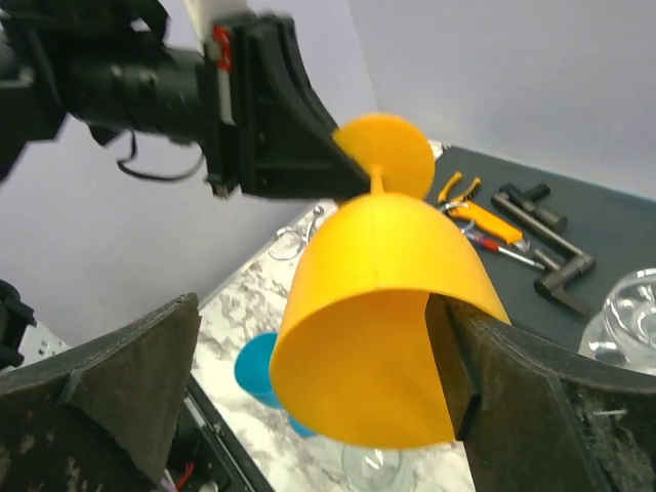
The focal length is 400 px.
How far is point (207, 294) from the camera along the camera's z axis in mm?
894

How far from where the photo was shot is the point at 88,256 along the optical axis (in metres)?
0.701

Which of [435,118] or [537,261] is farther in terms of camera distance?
[435,118]

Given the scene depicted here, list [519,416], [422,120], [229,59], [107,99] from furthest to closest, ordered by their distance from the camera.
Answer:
[422,120]
[107,99]
[229,59]
[519,416]

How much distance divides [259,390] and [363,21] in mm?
763

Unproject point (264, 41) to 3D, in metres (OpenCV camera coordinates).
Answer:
(-0.034, -0.106, 0.205)

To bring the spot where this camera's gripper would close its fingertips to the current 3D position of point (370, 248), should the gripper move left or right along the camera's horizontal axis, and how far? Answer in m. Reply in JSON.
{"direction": "right", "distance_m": 0.019}

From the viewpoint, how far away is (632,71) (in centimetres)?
55.1

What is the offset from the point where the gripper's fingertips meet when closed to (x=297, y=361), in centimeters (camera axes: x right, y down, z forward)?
(-0.7, 2.2, 0.1)

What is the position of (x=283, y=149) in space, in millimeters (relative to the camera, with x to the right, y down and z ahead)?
(-29, -61, 246)

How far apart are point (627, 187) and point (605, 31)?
10.28 inches

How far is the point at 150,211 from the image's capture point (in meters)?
0.740

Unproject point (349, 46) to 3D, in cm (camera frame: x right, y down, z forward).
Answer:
(3.9, -44.7, 88.3)

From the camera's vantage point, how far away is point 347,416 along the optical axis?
0.156 metres

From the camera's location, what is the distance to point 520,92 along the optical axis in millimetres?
697

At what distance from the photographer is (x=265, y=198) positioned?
0.857ft

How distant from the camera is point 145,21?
235 mm

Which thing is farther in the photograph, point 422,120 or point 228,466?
point 422,120

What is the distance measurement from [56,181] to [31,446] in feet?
2.265

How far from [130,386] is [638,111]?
28.81 inches

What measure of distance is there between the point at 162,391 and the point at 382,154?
0.188 meters

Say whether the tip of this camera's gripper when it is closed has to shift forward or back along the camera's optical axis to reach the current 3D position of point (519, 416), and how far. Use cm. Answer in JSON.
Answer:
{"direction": "back", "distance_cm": 6.7}

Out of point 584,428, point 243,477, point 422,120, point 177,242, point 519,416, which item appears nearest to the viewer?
point 584,428

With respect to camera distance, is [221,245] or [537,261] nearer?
[537,261]

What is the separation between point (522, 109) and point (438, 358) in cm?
71.2

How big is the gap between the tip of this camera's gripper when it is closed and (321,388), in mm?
36

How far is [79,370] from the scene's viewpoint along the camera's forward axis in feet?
0.266
